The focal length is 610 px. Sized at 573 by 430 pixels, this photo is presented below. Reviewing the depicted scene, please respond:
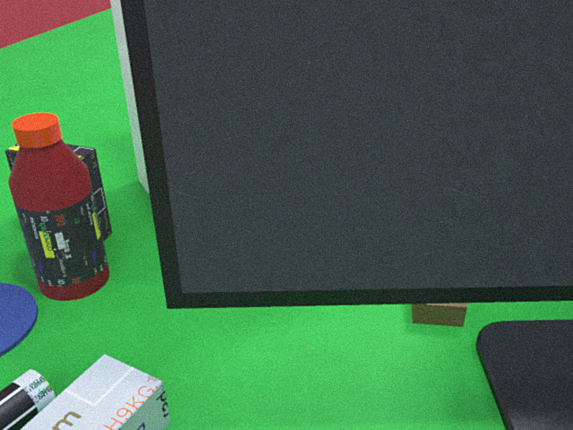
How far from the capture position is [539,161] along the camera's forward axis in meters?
0.270

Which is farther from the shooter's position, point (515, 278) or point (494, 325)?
point (494, 325)

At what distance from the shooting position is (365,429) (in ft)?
1.233

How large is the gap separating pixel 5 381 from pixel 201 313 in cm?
13.9

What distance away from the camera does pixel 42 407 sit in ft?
1.249

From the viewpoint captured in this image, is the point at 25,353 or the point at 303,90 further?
the point at 25,353

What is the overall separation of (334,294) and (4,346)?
0.260 meters

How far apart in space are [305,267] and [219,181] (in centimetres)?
6.3

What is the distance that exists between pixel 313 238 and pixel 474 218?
0.253 feet

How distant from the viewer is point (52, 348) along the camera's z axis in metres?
0.439

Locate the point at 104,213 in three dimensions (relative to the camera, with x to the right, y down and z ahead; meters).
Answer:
(-0.160, -0.001, 0.539)

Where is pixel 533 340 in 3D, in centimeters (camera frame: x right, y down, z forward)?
(17.5, 8.9, 42.4)

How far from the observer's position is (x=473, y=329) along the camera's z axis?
0.448m

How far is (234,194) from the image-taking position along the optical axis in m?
0.278

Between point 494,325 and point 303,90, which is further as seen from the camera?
point 494,325

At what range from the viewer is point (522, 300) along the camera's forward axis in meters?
0.316

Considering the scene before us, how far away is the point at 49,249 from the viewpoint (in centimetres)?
45.3
